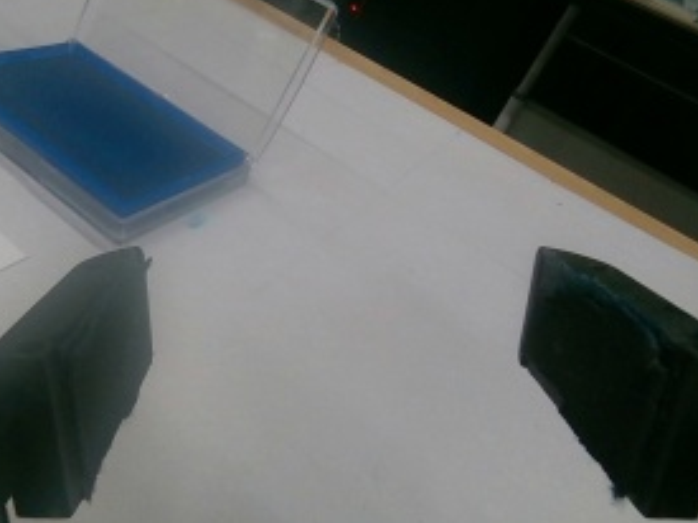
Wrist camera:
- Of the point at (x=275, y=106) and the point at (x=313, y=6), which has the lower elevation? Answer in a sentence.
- It's the point at (x=275, y=106).
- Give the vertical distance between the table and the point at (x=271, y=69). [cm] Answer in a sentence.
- It's 5.2 centimeters up.
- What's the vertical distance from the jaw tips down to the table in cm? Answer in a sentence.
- I'd estimate 8.5 centimeters.
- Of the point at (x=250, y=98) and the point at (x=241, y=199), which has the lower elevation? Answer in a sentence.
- The point at (x=241, y=199) is lower.
